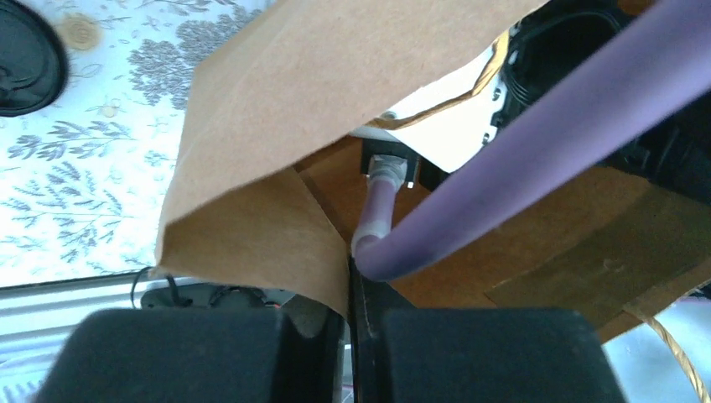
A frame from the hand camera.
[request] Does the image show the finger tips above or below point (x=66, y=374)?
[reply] Above.
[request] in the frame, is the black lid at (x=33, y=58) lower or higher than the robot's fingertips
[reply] Higher.
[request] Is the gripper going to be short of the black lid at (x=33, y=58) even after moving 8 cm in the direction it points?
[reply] Yes.
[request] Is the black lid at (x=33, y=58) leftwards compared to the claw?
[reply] Yes.
